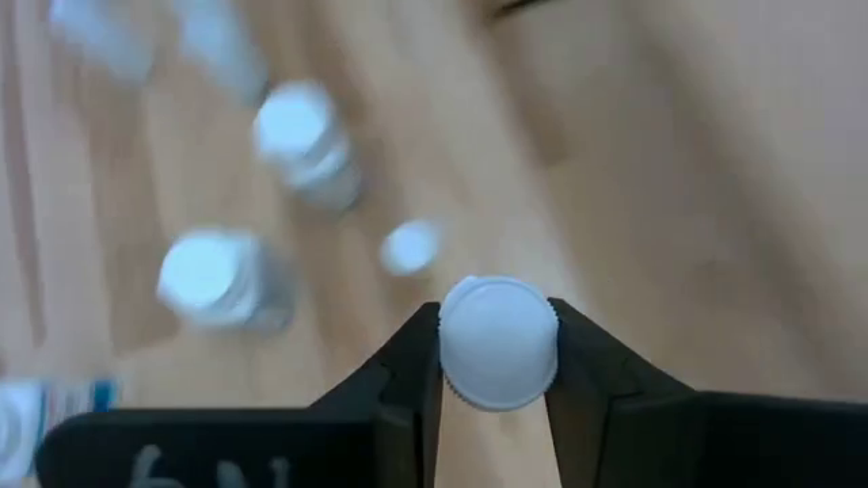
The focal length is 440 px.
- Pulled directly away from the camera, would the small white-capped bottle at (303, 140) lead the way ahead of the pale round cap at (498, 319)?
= yes
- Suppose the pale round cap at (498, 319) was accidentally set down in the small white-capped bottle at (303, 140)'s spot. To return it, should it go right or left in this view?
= right
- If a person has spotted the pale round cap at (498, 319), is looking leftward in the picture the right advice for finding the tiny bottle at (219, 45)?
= yes
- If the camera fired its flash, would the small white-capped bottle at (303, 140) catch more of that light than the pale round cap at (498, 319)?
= no
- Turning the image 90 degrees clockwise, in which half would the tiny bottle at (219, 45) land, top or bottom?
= top
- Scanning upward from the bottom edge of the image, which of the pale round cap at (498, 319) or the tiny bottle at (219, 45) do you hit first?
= the pale round cap
